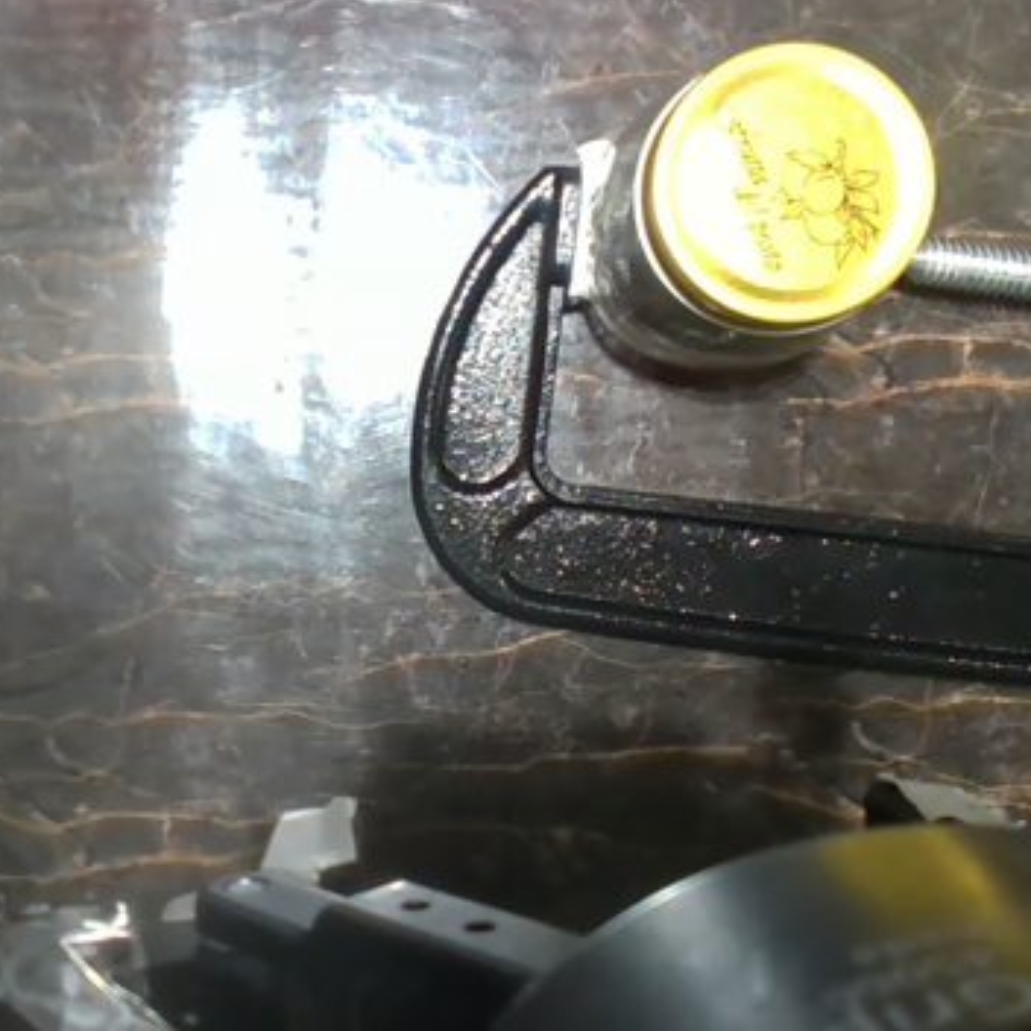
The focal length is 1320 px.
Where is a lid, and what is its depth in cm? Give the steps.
Position in the image: (786, 165)
Edge pixels: (658, 251), (920, 120)
Size in the image = √((920 - 658)² + (251 - 120)²) = 293 px
Actual size ≈ 7.2 cm
Depth = focal length × actual size / size in the image = 1320 × 7.2 / 293 = 32.4 cm
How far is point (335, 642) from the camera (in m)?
0.42
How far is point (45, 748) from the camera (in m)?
0.43
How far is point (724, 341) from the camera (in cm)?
36.1
